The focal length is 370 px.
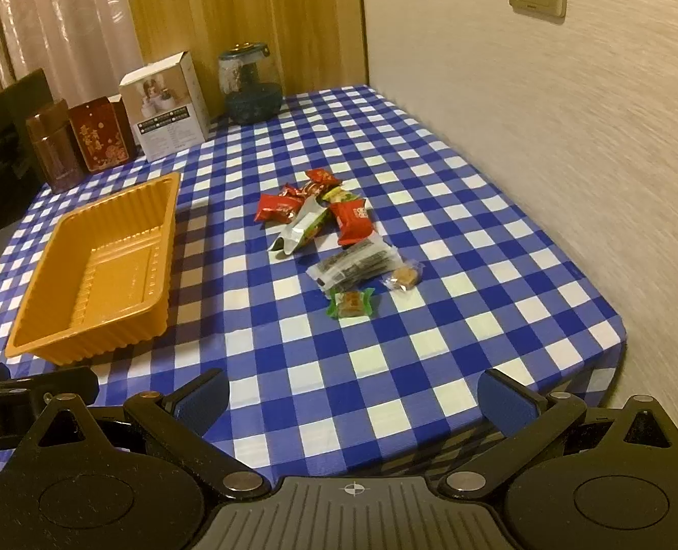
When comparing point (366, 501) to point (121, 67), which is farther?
point (121, 67)

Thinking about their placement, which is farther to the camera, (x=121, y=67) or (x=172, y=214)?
(x=121, y=67)

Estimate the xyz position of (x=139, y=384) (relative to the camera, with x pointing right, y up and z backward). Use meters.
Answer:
(-0.194, -0.104, -0.322)

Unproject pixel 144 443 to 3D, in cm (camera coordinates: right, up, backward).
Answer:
(-4.5, -3.9, -7.4)

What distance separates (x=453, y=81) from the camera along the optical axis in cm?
50.5

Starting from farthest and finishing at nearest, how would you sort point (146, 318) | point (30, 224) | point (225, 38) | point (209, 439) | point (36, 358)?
point (225, 38)
point (30, 224)
point (36, 358)
point (146, 318)
point (209, 439)

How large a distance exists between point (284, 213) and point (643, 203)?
1.277ft

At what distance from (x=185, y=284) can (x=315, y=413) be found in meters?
0.227

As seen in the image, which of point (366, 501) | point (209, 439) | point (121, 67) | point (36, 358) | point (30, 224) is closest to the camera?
point (366, 501)

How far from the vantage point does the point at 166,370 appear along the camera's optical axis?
0.331 m

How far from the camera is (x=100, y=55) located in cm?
121.5

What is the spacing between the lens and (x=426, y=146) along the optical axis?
0.578 meters

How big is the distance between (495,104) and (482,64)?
5.9cm

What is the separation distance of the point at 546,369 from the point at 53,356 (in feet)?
1.591

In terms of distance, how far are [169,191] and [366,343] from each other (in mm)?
356

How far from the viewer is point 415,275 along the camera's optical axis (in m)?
0.368

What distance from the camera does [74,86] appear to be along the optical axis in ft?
4.071

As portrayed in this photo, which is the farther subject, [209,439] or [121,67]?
[121,67]

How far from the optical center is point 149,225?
19.95 inches

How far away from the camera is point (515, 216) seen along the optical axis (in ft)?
1.410

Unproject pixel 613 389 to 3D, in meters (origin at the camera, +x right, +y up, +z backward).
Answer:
(0.301, -0.126, -0.326)

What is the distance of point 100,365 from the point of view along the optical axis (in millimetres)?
342

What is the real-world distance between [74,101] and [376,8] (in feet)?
4.765
